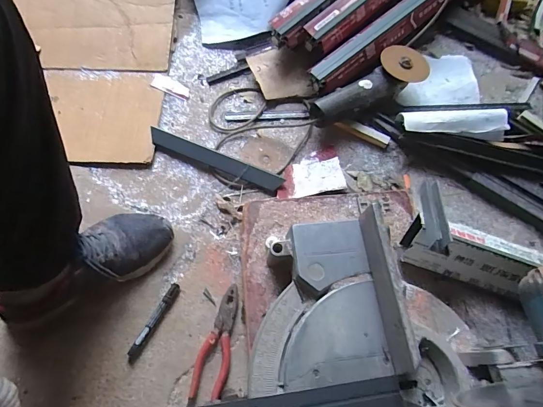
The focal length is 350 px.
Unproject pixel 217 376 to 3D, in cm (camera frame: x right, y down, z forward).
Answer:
(-8.7, 27.7, 56.4)

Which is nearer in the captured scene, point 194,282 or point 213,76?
point 194,282

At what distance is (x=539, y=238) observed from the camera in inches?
25.83

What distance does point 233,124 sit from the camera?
29.43 inches

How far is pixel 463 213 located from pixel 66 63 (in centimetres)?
89.5

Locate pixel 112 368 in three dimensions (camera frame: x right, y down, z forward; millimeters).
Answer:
(-253, 262, 559)

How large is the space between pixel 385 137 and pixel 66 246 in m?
0.608

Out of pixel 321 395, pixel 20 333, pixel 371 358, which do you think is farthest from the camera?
pixel 20 333

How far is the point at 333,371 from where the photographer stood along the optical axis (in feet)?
1.539

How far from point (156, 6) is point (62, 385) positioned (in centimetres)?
78.3

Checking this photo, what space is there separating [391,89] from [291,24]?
24.8 cm

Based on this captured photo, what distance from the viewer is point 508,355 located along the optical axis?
42.6 centimetres

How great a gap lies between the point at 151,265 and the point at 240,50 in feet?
1.732

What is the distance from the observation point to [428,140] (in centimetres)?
68.0

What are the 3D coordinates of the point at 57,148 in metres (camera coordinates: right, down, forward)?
(-0.260, -0.067, 0.429)

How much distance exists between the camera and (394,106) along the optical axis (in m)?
0.781

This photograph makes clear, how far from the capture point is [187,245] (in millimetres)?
635

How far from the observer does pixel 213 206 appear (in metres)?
0.669

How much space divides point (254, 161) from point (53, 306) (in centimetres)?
43.0

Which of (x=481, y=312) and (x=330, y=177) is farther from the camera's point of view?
(x=330, y=177)

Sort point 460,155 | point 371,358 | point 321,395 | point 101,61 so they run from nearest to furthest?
point 321,395 → point 371,358 → point 460,155 → point 101,61

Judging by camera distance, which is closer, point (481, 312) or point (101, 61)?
point (481, 312)

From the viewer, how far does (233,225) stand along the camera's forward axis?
652 millimetres
